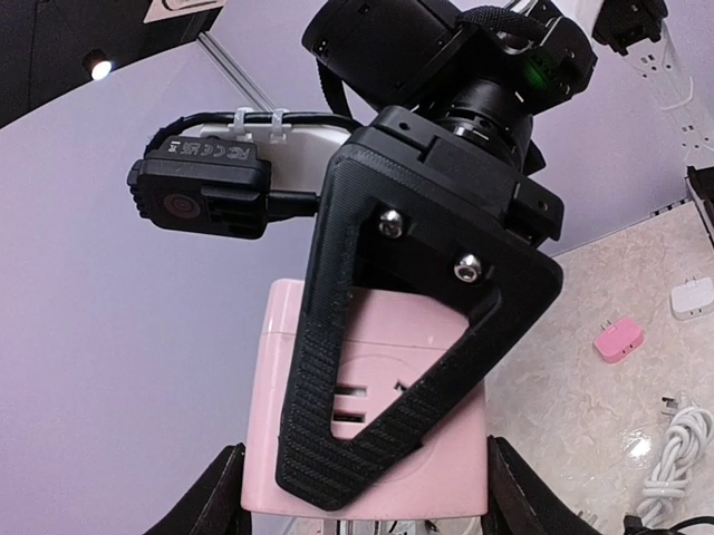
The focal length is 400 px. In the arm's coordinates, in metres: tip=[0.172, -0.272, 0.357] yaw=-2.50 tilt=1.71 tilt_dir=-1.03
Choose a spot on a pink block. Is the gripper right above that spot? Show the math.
Pink block: at (399, 333)
Where the gripper would land: (362, 462)
Gap right in the picture ~ 0.027 m
Gap up in the picture ~ 0.008 m
Picture right, in the arm's axes = (cos(yaw), sin(yaw)) = (cos(-2.50), sin(-2.50)) = (-0.801, -0.598)
Picture up, in the arm's axes = (-sin(yaw), cos(yaw)) = (0.598, -0.801)
Move = gap right * picture right + gap up * picture up = 0.027 * (-0.801, -0.598) + 0.008 * (0.598, -0.801) = (-0.017, -0.023) m
Goal = tip + move = (0.172, -0.272) + (-0.017, -0.023) = (0.155, -0.295) m
Length of the move = sqrt((-0.017)**2 + (-0.023)**2) = 0.029 m
Lined up (within 0.02 m)? 0.029 >= 0.02, so no
